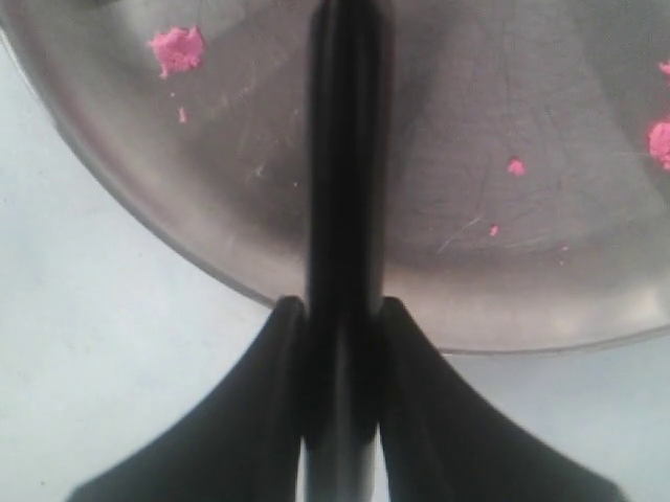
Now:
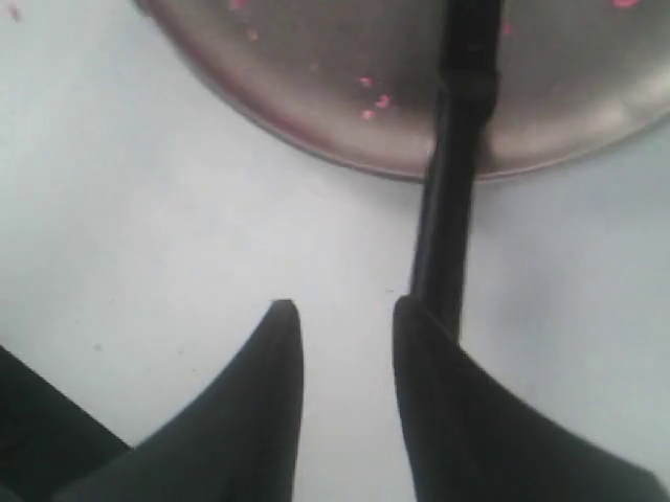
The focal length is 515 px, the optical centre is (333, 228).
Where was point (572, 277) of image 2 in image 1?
[564, 449]
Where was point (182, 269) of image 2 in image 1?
[62, 389]
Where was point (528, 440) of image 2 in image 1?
on the gripper
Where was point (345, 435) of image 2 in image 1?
out of view
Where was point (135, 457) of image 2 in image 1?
on the gripper
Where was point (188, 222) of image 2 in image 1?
[73, 333]
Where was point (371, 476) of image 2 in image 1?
out of view
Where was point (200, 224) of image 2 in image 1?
[89, 337]
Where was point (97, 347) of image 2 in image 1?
out of view
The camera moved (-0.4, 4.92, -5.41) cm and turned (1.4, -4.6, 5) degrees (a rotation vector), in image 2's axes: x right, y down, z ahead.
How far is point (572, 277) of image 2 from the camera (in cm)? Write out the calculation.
In image 1: (564, 449)
Lens distortion: small
With the camera's turn undone = (564, 449) rotated by (-1.4, 4.6, -5) degrees = (639, 450)
Disparity in y = 450 - 277 = 173 px
Pixels from centre = 450 - 228 = 222 px
Depth = (focal length * move down - pixels from centre * move ahead) / disparity = (515 * 4.92 - 222 * (-5.41)) / 173 = (2533.8 - (-1201.02)) / 173 = 3734.82 / 173 = 21.6 cm
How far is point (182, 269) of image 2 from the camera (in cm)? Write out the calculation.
In image 1: (62, 389)
Lens distortion: small
With the camera's turn undone = (62, 389) rotated by (-1.4, 4.6, -5) degrees = (126, 417)
Disparity in y = 417 - 269 = 148 px
Pixels from centre = 417 - 228 = 189 px
Depth = (focal length * move down - pixels from centre * move ahead) / disparity = (515 * 4.92 - 189 * (-5.41)) / 148 = (2533.8 - (-1022.49)) / 148 = 3556.29 / 148 = 24.0 cm
